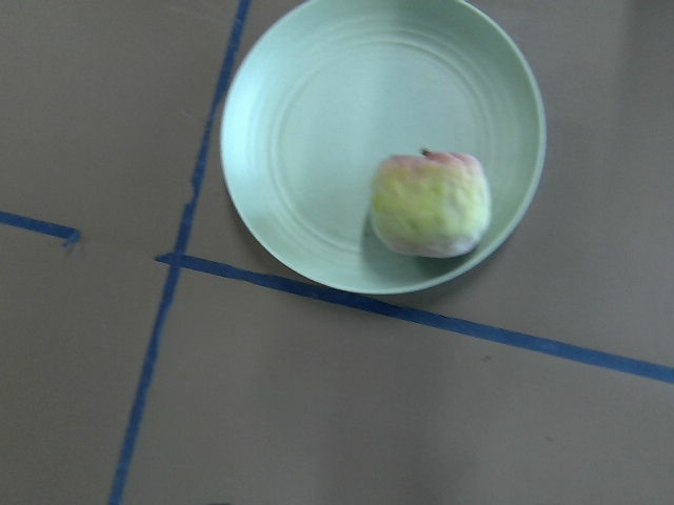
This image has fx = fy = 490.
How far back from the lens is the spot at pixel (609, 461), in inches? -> 12.8 in.
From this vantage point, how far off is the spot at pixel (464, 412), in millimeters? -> 342 mm.
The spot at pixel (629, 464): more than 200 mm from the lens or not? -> Yes.
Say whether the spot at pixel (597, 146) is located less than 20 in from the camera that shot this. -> Yes.
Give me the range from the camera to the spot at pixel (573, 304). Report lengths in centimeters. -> 34.0 cm.
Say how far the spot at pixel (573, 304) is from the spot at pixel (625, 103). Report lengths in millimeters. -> 151 mm.
